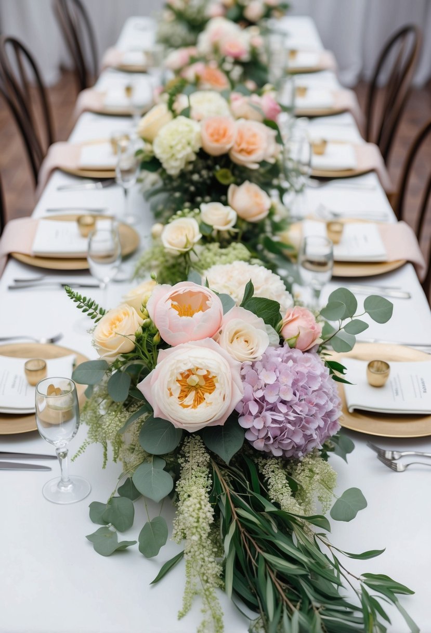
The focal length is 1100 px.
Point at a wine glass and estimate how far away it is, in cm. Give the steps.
Pixel: (61, 435)
Opposite edges: (53, 378), (67, 503)
Size in the image = √((67 - 53)² + (503 - 378)²) = 126 px
True size ≈ 21.1 cm
Depth = focal length × true size / size in the image = 1100 × 21.1 / 126 = 184.2 cm
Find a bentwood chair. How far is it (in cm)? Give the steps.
Pixel: (394, 88)
Opposite edges: (384, 160), (408, 26)
Size in the image = √((408 - 384)² + (160 - 26)²) = 136 px
True size ≈ 49.2 cm
Depth = focal length × true size / size in the image = 1100 × 49.2 / 136 = 397.9 cm
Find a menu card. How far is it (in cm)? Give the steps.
Pixel: (62, 239)
Opposite edges: (33, 243), (111, 226)
Size in the image = √((111 - 33)² + (243 - 226)²) = 80 px
True size ≈ 18.8 cm
Depth = focal length × true size / size in the image = 1100 × 18.8 / 80 = 258.5 cm
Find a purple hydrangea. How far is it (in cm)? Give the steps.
Pixel: (288, 402)
Opposite edges: (284, 345), (293, 456)
Size in the image = √((293 - 284)² + (456 - 345)²) = 111 px
True size ≈ 18.5 cm
Depth = focal length × true size / size in the image = 1100 × 18.5 / 111 = 183.3 cm
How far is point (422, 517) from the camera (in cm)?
190.6
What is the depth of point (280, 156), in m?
2.647
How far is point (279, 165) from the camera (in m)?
2.634
